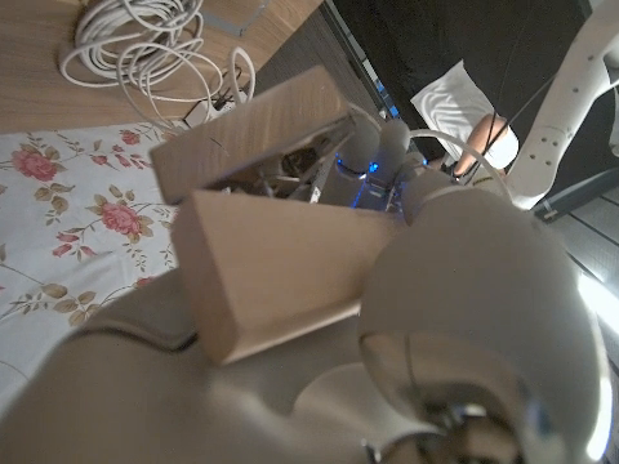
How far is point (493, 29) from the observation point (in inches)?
53.08

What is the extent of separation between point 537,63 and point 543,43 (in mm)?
96

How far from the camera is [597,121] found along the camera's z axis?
5.108 feet

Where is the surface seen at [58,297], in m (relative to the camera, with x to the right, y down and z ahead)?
(-0.318, 0.079, 0.421)

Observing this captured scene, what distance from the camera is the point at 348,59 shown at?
1.861m

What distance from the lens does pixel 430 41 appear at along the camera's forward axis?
1.345 meters

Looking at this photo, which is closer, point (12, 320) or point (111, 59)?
point (12, 320)

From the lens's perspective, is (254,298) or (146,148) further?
(146,148)

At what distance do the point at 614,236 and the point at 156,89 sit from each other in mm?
2308

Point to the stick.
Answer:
[276,263]

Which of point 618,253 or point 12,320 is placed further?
point 618,253

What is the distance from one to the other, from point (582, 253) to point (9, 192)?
7.693 feet

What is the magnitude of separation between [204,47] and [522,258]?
688mm

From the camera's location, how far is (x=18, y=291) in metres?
0.398

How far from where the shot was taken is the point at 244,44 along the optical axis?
2.285ft

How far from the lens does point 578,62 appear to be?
1.272 feet

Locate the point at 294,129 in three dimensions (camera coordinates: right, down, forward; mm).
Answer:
(-4, -32, 100)

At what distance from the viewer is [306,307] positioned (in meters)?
0.062
